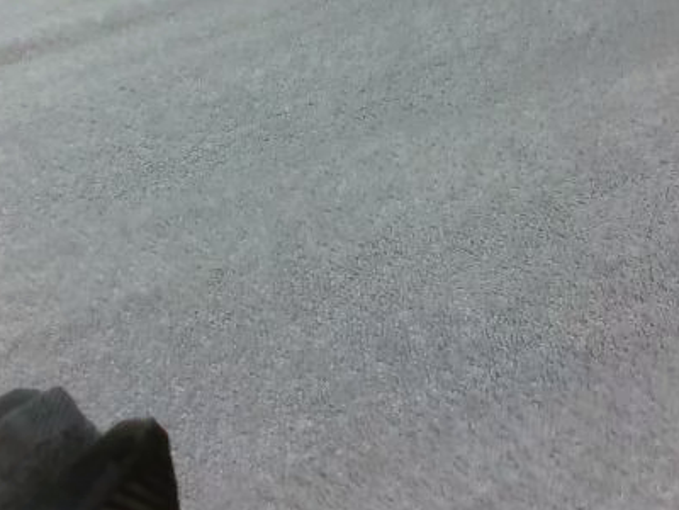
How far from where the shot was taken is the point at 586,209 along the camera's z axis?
35.1 centimetres

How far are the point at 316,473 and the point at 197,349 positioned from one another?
2.43 inches

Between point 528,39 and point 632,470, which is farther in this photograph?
point 528,39

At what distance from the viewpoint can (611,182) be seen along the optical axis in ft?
1.176

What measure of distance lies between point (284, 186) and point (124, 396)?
3.88 inches

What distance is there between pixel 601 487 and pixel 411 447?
55mm

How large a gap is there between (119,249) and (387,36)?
148 millimetres

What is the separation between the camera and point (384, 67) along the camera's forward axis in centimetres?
42.1

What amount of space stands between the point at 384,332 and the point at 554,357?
54 millimetres

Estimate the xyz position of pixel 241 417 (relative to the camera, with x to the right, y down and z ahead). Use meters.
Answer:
(-0.029, 0.049, 0.316)

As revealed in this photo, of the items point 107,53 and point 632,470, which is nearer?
point 632,470

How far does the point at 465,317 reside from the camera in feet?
1.079

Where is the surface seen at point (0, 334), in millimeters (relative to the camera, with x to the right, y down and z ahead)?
(-110, 26, 350)

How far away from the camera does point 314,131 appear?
39.9 centimetres

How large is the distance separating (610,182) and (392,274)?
8.5 cm

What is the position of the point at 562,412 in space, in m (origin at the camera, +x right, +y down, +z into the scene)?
(0.065, 0.046, 0.299)

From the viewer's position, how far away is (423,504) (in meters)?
0.289

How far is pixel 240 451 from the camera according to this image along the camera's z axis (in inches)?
12.11

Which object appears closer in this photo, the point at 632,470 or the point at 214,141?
the point at 632,470

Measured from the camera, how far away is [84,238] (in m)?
0.376

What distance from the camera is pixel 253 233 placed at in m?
0.366
